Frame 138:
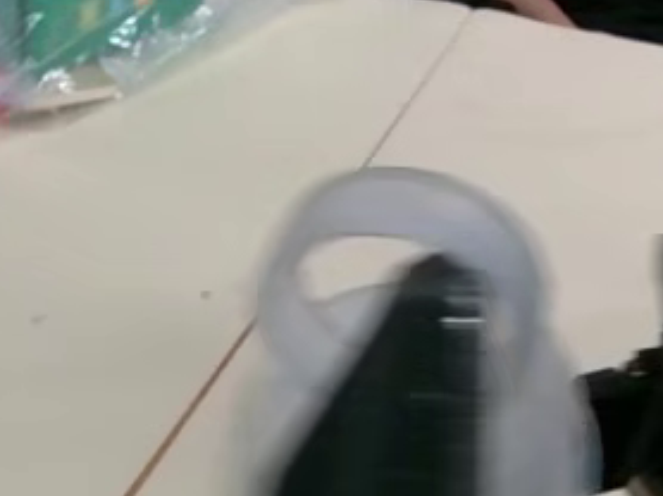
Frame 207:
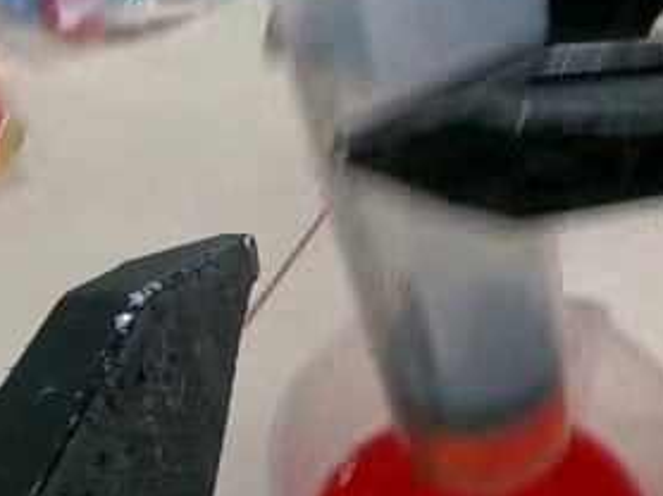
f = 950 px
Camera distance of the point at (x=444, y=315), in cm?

around 16.3 cm

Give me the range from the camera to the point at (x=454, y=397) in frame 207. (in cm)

around 17.8 cm

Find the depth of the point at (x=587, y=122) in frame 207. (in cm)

around 11.9 cm

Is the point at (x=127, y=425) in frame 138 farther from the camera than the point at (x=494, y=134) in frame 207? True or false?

true

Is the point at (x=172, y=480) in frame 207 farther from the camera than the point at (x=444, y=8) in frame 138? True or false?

false

